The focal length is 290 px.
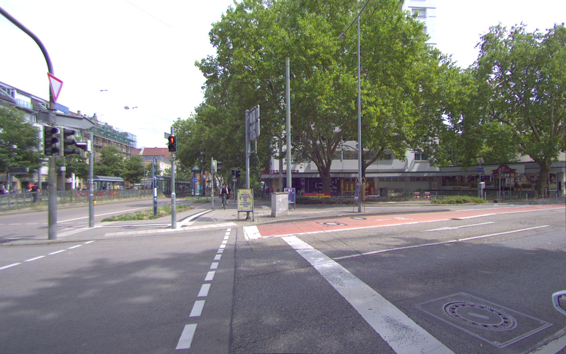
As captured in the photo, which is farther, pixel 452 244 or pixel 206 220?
pixel 206 220

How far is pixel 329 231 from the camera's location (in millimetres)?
9625

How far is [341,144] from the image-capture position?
43.9 m

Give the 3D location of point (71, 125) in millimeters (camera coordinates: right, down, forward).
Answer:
(-6474, -1563, 8796)

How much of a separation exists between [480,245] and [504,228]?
357 cm

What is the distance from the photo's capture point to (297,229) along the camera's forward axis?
10026mm

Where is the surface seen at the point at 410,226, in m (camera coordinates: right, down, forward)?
(4.52, 1.65, 10.47)

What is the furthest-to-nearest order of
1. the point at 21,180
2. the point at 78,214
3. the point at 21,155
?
1. the point at 21,180
2. the point at 21,155
3. the point at 78,214

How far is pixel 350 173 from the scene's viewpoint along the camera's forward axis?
4444cm

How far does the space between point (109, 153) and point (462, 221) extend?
78.4 metres

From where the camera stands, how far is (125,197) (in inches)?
1337

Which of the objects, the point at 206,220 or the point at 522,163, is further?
the point at 522,163

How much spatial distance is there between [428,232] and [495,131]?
24796 mm

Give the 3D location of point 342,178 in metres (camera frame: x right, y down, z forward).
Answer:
(8.66, -0.02, 44.19)

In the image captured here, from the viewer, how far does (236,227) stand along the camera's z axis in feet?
33.6

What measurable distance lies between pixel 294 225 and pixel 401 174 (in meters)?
39.5

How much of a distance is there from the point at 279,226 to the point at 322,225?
1725 millimetres

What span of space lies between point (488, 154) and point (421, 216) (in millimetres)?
60529

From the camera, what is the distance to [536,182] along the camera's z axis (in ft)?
110

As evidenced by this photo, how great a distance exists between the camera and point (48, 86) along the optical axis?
8300 millimetres

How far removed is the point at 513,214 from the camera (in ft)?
44.6

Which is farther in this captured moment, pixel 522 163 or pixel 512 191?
pixel 522 163

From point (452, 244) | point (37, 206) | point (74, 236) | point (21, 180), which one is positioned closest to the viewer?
point (452, 244)
